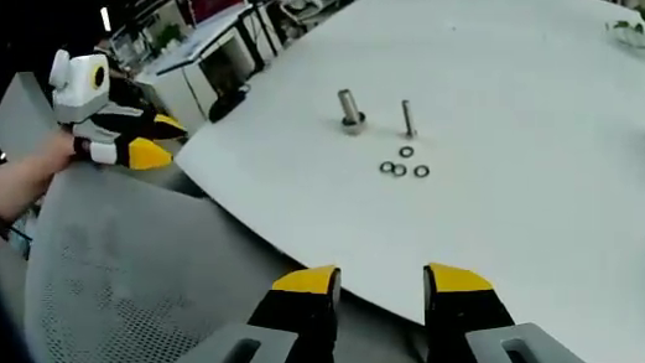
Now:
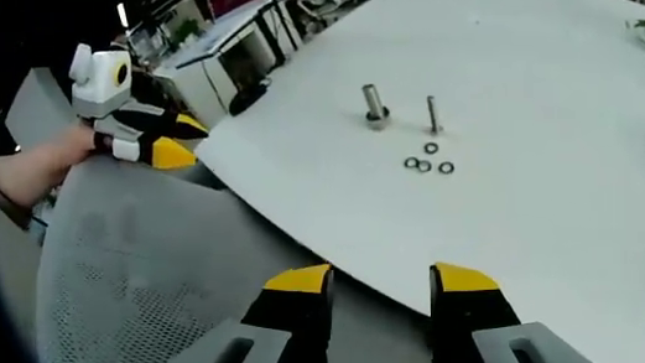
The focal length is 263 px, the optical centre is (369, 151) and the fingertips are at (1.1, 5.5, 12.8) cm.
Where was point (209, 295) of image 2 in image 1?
[191, 305]
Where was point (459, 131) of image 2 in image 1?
[435, 136]
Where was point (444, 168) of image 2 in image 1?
[419, 171]
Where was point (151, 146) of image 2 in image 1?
[128, 147]
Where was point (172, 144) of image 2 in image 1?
[149, 144]
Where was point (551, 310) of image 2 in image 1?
[540, 311]
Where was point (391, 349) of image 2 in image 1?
[368, 354]
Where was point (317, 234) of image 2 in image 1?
[297, 242]
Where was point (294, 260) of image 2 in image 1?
[275, 268]
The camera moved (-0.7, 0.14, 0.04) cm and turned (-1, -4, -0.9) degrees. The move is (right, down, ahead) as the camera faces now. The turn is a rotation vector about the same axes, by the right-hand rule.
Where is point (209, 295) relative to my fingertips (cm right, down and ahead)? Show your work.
Match in image 1: (191, 305)
Lens distortion: too large to triangulate
Depth ≈ 23.2 cm
Right of the camera ≈ -18.9 cm
Down from the camera ≈ 17.0 cm
Offset = (right, down, depth) − fingertips = (-18.9, 17.0, 23.2) − (1.1, 5.5, 12.8) = (-20.0, 11.5, 10.4) cm
Between the fingers? no
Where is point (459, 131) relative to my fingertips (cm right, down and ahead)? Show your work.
Match in image 1: (435, 136)
Lens distortion: small
With the camera's turn undone = (435, 136) rotated by (1, 4, 0.9) degrees = (455, 132)
Disparity in x = 455 − 459 = -4 px, too small to triangulate
Depth ≈ 33.9 cm
Right of the camera ≈ 12.1 cm
Down from the camera ≈ -2.7 cm
Offset = (right, down, depth) − fingertips = (12.1, -2.7, 33.9) − (1.1, 5.5, 12.8) = (11.0, -8.2, 21.1) cm
Between the fingers? no
